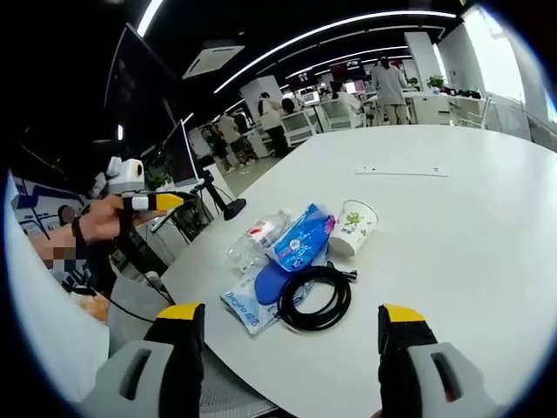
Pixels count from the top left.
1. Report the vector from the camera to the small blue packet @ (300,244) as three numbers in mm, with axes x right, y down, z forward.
(26, 46, 334)
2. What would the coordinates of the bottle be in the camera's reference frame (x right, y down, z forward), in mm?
(-86, 73, 385)
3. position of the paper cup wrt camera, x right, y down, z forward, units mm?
(119, 1, 287)
